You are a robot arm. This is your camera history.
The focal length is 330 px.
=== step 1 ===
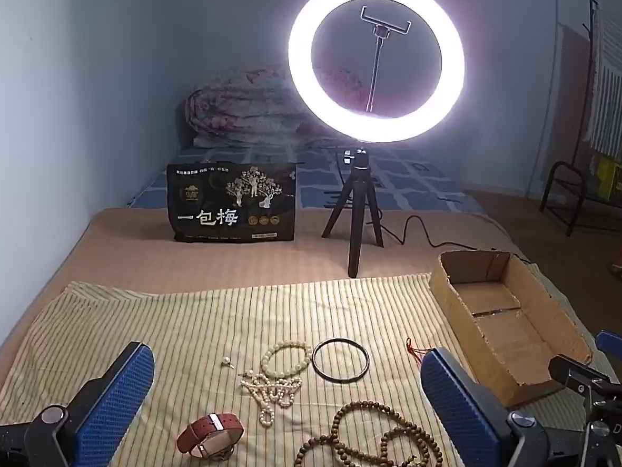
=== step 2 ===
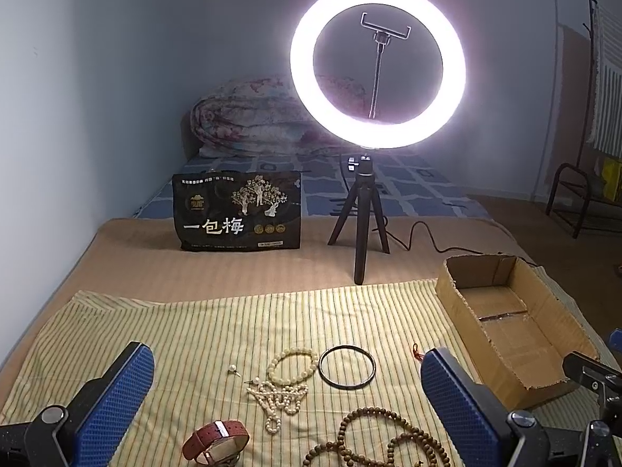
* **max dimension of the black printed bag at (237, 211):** 9.3 inches.
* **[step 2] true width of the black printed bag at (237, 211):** 5.8 inches.
